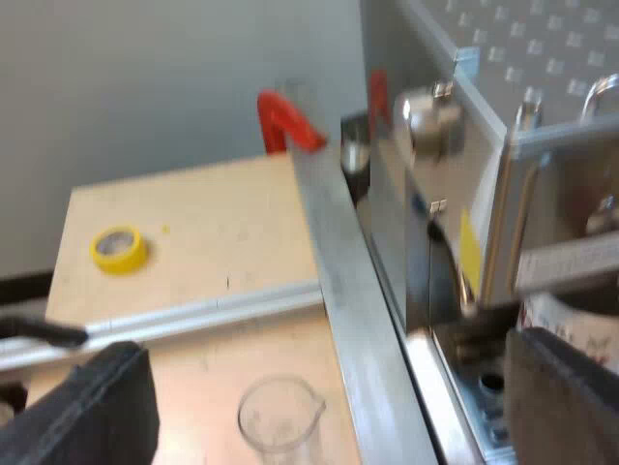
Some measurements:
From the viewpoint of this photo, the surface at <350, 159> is 690 mm away.
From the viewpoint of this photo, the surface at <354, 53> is 1006 mm away.
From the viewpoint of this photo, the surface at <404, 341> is 478 mm away.
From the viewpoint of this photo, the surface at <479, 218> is 254 mm away.
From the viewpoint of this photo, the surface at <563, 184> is 227 mm away.
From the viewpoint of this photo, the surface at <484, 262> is 261 mm away.
